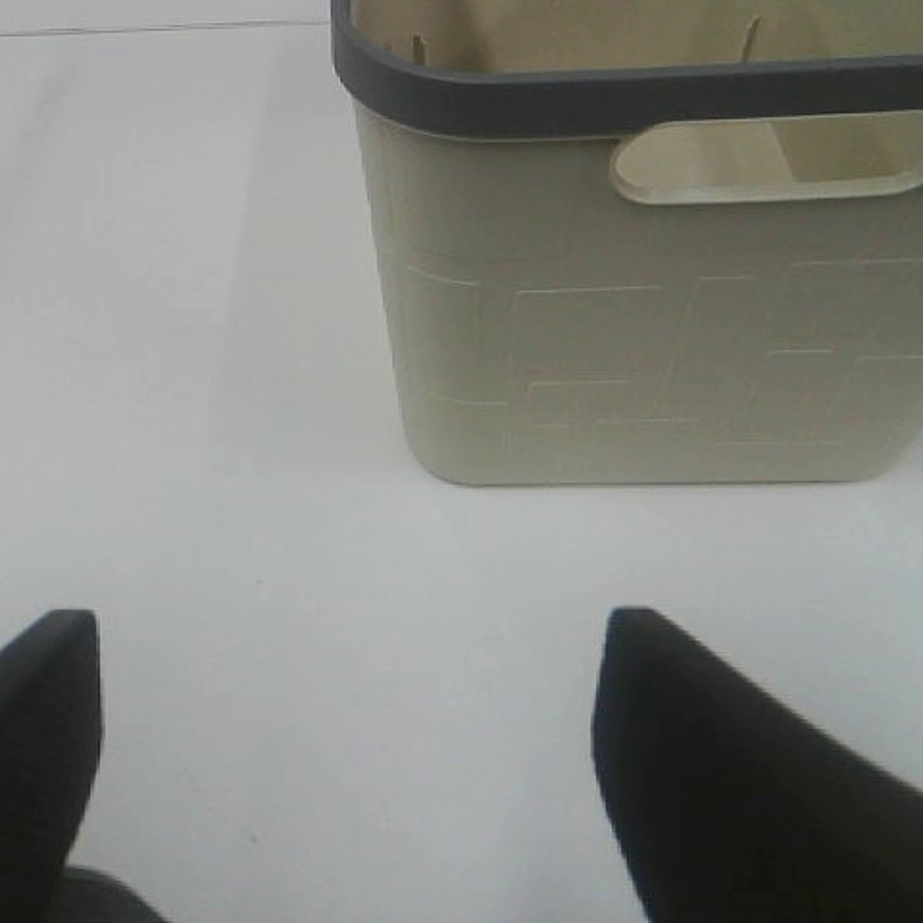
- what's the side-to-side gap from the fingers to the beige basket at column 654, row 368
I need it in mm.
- Right: 120 mm
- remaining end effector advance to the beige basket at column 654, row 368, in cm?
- Approximately 23.9 cm
